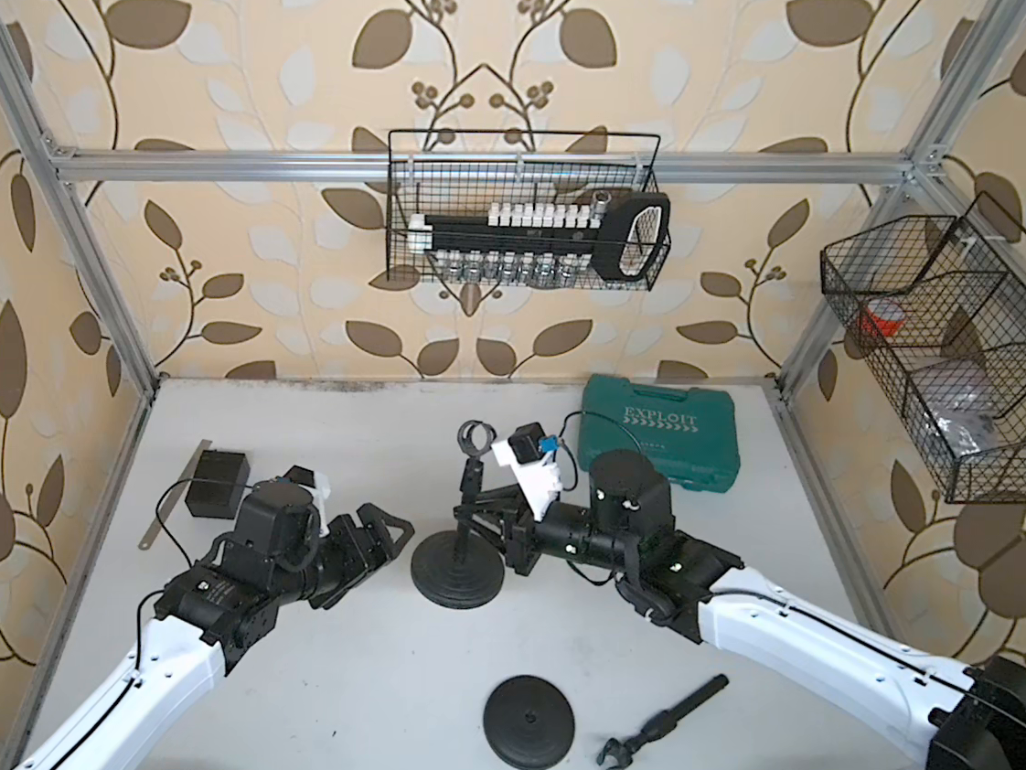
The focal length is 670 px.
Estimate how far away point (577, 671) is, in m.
0.90
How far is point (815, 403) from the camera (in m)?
1.20
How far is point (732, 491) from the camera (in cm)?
106.1
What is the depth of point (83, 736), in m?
0.45
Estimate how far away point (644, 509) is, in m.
0.58
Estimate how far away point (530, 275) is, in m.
0.90
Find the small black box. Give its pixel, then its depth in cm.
(217, 472), 106.1 cm
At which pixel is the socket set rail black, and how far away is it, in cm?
(509, 242), 86.0 cm
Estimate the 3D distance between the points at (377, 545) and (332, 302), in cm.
57.1
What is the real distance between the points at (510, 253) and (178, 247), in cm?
53.2
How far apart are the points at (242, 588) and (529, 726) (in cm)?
44.6
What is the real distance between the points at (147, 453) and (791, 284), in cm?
110.4
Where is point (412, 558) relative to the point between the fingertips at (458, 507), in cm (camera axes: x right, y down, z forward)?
-5.2, 6.5, 5.4
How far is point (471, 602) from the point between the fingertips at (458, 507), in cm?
10.8
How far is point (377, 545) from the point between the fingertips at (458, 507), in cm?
11.0
